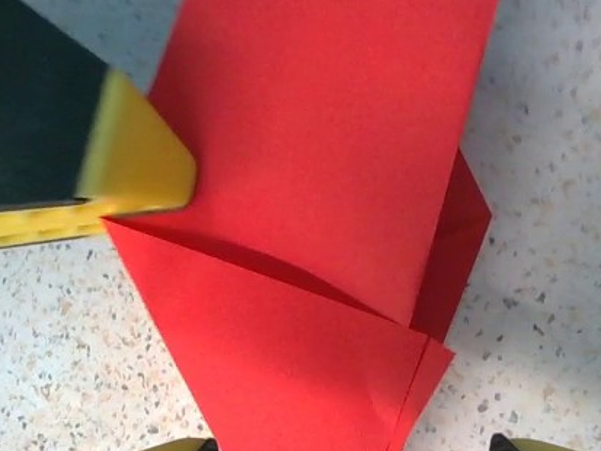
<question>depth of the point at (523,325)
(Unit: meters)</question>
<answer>0.176 meters</answer>
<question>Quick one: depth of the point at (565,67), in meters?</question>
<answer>0.186 meters</answer>
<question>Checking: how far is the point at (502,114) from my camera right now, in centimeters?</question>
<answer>19.1 centimeters</answer>
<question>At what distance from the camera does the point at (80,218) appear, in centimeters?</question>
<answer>16.3 centimeters</answer>
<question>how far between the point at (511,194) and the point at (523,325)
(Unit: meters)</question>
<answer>0.043 meters</answer>
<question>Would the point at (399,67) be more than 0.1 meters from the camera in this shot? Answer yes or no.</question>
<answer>yes</answer>
